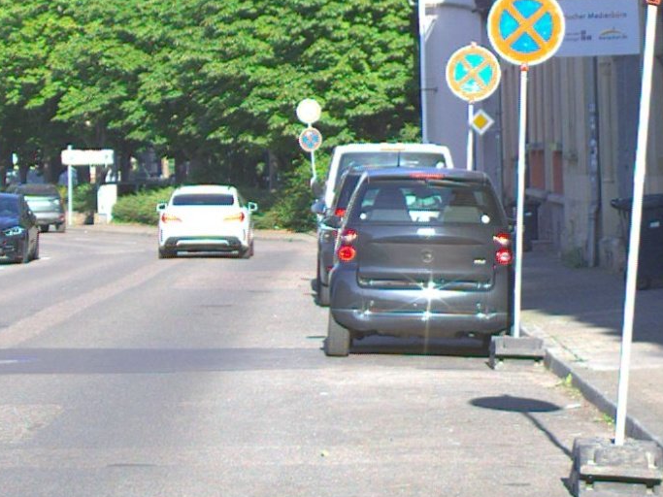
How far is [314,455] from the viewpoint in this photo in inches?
706

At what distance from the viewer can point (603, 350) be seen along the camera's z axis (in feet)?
81.1

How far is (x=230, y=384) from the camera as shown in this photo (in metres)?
23.5

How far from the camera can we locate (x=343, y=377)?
23783 millimetres

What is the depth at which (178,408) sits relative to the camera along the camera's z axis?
70.7ft

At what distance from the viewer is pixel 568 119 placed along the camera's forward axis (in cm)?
5999

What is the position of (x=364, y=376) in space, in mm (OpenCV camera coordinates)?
(238, 908, 23784)

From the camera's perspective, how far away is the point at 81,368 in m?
25.4

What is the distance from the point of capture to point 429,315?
1053 inches

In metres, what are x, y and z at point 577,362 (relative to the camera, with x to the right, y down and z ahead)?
(1.87, 0.86, 25.34)

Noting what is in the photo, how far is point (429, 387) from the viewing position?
74.0 feet

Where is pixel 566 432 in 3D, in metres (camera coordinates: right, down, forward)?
(1.36, 1.06, 19.26)
